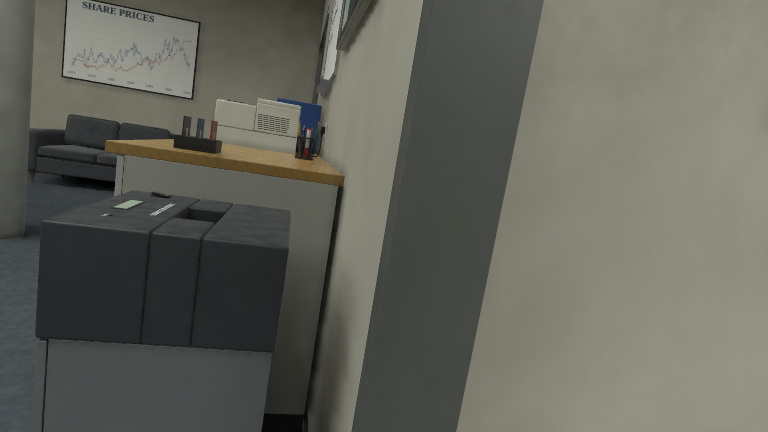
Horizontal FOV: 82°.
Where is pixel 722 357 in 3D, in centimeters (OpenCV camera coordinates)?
(82.5, 34.5, 108.3)

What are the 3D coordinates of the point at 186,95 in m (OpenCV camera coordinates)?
(-2.590, -1.580, 5.831)

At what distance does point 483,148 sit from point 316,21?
6.058 m

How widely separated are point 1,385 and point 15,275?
117.3 centimetres

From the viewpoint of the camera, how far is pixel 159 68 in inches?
225.04

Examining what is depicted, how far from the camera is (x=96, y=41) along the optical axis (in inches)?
217.71

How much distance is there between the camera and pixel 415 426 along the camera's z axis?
2.163 ft

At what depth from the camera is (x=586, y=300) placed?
98.0 centimetres

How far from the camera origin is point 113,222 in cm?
74.8

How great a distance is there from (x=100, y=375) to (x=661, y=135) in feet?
3.857

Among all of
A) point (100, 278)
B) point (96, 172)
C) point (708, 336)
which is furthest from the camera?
point (96, 172)

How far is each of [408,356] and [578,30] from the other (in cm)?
70.1

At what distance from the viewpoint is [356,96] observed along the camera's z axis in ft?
4.324

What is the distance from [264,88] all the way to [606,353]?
5813mm

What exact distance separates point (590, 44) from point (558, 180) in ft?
0.895

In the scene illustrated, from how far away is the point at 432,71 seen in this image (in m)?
0.574

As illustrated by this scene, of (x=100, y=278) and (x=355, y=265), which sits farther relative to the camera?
(x=355, y=265)

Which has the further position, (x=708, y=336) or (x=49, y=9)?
(x=49, y=9)

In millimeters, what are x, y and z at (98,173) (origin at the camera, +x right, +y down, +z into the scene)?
(-3243, -483, 5051)

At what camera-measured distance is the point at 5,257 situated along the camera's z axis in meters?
2.625

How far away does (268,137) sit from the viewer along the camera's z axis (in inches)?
91.37

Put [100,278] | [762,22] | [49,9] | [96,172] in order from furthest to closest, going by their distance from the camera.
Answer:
[49,9] > [96,172] > [762,22] > [100,278]

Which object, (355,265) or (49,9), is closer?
(355,265)
